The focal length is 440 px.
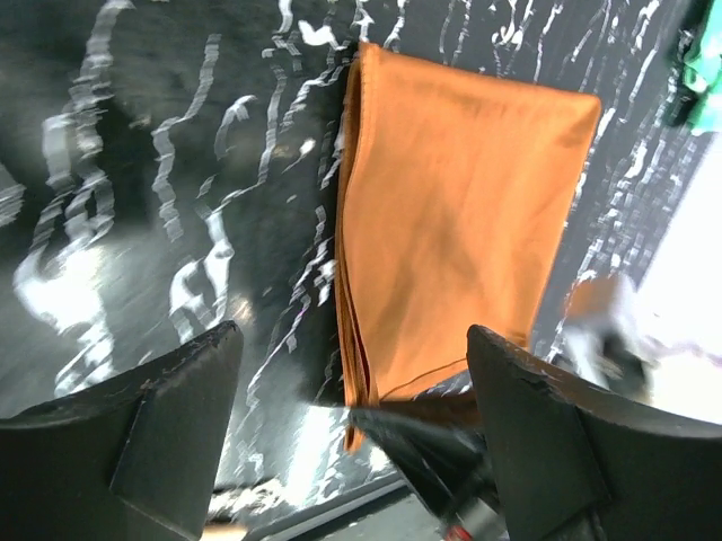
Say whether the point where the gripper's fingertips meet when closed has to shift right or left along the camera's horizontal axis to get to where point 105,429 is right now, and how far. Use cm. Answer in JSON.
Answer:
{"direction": "left", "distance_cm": 3.9}

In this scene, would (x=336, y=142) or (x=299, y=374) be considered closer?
(x=336, y=142)

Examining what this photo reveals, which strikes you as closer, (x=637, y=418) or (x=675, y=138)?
(x=637, y=418)

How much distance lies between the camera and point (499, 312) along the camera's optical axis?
1.303 ft

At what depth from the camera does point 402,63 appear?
221mm

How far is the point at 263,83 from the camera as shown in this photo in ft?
0.604

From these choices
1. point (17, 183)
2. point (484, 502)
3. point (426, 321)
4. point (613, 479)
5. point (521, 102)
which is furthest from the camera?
point (426, 321)

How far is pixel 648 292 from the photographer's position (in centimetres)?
72.8

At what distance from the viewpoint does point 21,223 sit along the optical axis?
0.490 feet

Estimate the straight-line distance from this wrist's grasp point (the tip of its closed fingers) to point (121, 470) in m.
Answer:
0.086

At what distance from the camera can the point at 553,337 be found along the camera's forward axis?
53.9 centimetres

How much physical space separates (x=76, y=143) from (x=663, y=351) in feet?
0.737

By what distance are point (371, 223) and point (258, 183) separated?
7.7 cm

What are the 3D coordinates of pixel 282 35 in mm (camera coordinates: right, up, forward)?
(-33, 99, 181)

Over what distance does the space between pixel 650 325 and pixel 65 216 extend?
22.5cm

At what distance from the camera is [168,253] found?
18.7 cm

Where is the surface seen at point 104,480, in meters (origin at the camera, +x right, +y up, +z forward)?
(-0.041, -0.033, 0.069)

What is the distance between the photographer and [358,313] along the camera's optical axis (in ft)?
0.910

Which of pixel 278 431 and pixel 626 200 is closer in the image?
pixel 278 431

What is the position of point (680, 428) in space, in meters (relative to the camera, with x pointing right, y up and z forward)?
(0.048, -0.023, 0.065)

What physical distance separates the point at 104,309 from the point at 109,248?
26 millimetres

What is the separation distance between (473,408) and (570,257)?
30.1cm

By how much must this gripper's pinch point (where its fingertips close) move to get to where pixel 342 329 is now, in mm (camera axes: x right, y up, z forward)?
(-10, -14, 114)

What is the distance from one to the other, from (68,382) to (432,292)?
0.740ft

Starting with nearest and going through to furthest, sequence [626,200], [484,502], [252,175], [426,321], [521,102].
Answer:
[252,175] < [484,502] < [521,102] < [426,321] < [626,200]

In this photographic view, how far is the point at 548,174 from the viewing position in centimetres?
35.7

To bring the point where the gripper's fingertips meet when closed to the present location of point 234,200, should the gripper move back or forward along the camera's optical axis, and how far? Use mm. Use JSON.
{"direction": "forward", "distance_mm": 47}
